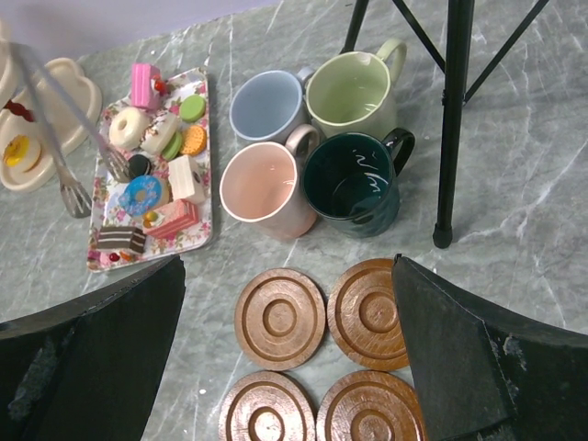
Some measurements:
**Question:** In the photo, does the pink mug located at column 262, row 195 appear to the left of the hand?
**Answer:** Yes.

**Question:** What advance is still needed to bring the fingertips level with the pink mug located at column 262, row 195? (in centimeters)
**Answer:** 21.1 cm.

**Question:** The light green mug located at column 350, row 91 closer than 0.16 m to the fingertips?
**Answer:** No.

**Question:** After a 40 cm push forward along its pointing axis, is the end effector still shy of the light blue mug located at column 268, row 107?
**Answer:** No.

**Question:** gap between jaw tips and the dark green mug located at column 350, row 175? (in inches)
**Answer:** 10.4 in.

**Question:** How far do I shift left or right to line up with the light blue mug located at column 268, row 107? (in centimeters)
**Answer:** Left: 3.4 cm.

